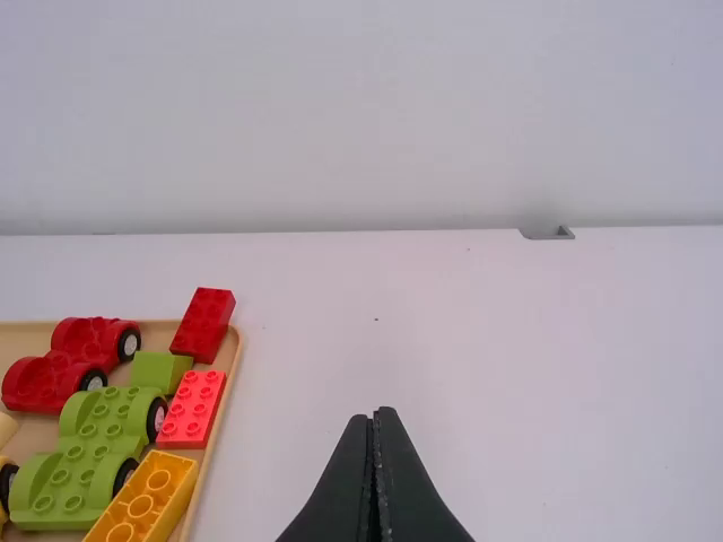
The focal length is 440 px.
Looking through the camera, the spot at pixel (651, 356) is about three hundred seventy-four millimetres away.
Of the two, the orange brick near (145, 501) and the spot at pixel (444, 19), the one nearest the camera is the orange brick near (145, 501).
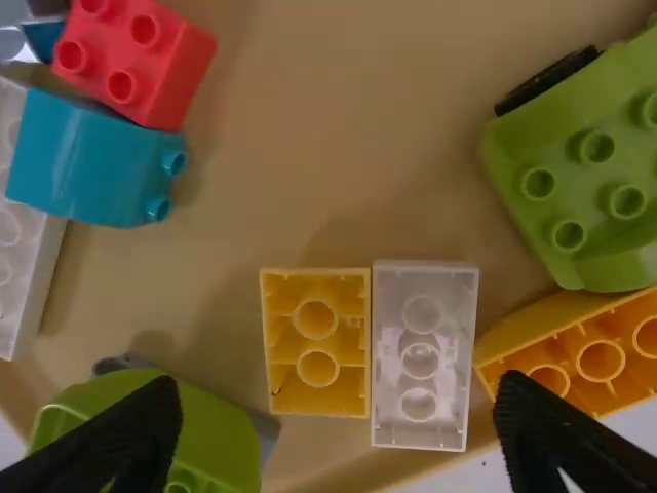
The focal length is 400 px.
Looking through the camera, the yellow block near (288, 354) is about one hundred twenty-seven millimetres away.
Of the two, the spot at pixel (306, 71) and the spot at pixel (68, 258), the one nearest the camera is the spot at pixel (306, 71).
